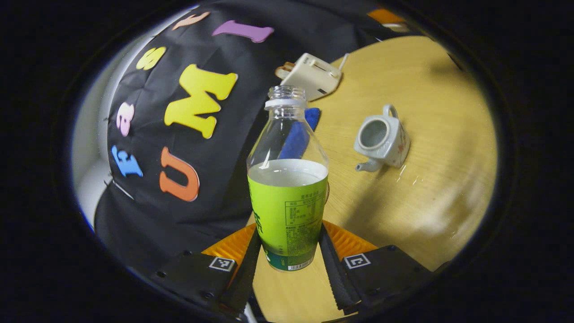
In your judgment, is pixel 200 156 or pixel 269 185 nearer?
pixel 269 185

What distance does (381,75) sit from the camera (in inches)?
8.51

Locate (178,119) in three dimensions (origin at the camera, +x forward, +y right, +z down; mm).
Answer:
(487, -494, -239)

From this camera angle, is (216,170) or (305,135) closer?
(305,135)

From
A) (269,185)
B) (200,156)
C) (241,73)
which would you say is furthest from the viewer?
(200,156)

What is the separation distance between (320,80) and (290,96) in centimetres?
35.5

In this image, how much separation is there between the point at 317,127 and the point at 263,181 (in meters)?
0.35

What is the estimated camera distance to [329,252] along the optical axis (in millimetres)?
79

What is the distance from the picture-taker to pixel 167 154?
1.774 ft

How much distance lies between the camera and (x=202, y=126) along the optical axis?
1.727 feet

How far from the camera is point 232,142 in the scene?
1.913 ft

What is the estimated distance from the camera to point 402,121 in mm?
155

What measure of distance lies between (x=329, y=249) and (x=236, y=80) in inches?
25.87

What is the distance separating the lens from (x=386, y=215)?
0.13 m

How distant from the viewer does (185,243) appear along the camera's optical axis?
0.56 m

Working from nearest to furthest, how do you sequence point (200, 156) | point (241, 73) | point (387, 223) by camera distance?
1. point (387, 223)
2. point (241, 73)
3. point (200, 156)

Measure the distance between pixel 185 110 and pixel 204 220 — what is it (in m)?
0.67

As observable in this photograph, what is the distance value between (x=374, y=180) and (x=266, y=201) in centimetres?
16.1

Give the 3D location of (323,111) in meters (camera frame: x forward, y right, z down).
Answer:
(0.391, 0.112, -0.181)

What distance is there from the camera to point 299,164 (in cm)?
8.3

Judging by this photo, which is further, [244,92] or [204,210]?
[204,210]

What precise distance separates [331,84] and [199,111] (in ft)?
1.74

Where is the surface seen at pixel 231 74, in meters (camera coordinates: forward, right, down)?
(0.458, -0.233, -0.435)
